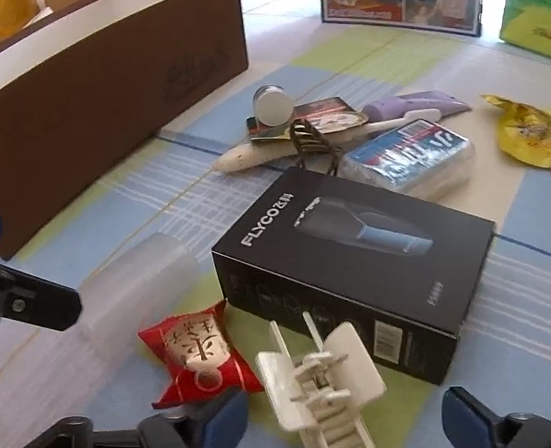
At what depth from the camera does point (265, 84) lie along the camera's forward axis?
462 millimetres

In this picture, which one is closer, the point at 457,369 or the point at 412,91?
the point at 457,369

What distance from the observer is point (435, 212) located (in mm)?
218

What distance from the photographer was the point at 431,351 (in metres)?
0.18

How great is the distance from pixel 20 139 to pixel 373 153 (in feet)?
0.85

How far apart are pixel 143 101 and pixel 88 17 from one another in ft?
0.88

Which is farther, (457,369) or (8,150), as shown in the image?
(8,150)

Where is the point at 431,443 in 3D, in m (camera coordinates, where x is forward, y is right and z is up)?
(0.170, 0.067, -0.096)

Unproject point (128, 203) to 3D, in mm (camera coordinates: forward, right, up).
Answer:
(341, -116, 19)

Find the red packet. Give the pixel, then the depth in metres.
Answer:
(199,353), 0.194 metres

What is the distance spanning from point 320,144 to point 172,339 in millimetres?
165

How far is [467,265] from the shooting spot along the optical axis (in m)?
0.19

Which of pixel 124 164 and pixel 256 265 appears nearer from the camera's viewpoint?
pixel 256 265

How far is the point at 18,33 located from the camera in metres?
0.46

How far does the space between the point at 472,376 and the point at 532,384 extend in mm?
32

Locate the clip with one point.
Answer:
[328,401]

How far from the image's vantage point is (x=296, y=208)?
23.6 centimetres

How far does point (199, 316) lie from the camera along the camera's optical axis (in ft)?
0.71

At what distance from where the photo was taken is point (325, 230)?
8.65 inches
